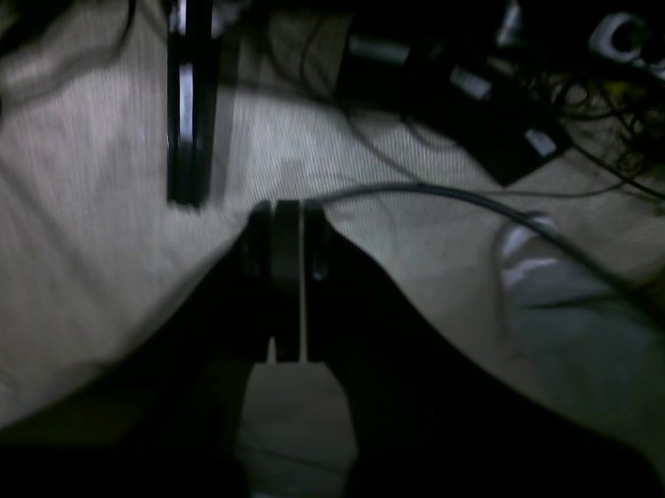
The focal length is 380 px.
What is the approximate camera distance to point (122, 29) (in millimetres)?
544

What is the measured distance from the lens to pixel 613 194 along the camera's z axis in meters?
0.66

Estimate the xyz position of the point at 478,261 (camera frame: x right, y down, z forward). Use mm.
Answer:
(280, 25, 741)

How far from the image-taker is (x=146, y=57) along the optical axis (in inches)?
22.25

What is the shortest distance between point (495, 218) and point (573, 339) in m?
0.23

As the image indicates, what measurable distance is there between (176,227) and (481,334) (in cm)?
67.7

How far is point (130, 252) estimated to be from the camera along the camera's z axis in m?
0.76

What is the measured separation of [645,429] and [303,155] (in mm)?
647

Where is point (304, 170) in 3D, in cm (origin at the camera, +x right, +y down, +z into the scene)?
(-4.9, -13.5, 65.2)

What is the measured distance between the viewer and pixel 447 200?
2.214ft

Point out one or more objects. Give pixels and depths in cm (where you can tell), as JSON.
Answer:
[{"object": "power strip", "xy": [659, 41], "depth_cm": 45.4}, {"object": "grey cable", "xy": [499, 208]}]

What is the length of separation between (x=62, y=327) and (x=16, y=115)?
500 millimetres

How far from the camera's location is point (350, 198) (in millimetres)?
679

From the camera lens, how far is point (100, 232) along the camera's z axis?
2.417 ft

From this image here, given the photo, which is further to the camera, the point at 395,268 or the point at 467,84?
the point at 395,268

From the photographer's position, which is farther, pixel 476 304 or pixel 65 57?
pixel 476 304

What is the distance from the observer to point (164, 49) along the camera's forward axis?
1.833ft
